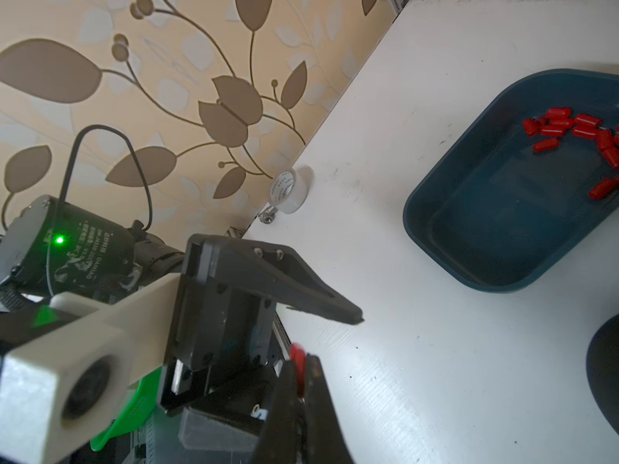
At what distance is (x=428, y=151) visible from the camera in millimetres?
457

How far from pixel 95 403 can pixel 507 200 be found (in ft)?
1.45

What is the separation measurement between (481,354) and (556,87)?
0.31 meters

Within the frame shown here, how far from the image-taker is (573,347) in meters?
0.28

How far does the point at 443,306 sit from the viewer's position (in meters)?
0.36

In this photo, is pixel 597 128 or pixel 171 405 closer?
pixel 171 405

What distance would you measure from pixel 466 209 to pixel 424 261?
9.0cm

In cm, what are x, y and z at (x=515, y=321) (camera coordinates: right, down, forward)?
(23.5, 9.6, 31.2)

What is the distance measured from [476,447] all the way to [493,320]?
5.13 inches

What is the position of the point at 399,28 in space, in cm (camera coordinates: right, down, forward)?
(20.9, -44.5, 61.5)

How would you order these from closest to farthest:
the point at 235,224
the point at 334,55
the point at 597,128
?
the point at 597,128 < the point at 334,55 < the point at 235,224

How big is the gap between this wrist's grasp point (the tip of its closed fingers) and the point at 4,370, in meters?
0.10

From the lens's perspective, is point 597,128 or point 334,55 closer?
point 597,128

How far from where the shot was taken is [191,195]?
685mm

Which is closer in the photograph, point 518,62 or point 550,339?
point 550,339

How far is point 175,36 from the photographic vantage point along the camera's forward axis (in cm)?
50.6

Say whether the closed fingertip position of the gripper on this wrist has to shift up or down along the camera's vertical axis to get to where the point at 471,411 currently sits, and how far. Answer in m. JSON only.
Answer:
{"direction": "down", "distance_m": 0.142}

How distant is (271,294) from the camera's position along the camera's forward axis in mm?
144

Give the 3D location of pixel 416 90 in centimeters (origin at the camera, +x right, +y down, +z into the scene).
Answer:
(20.9, -26.0, 51.9)

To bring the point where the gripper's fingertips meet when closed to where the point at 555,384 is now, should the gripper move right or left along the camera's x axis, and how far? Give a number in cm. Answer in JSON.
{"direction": "right", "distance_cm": 25.1}

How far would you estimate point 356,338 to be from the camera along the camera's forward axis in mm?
425

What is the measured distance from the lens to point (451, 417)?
31.9 centimetres

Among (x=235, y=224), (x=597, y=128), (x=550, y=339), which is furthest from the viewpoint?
(x=235, y=224)

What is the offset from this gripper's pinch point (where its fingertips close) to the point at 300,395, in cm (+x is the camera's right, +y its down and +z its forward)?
(0.1, -0.2, -1.5)

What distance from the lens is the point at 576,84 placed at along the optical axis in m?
0.31

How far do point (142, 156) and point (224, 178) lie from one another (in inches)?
7.83

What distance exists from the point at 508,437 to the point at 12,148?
2.906ft
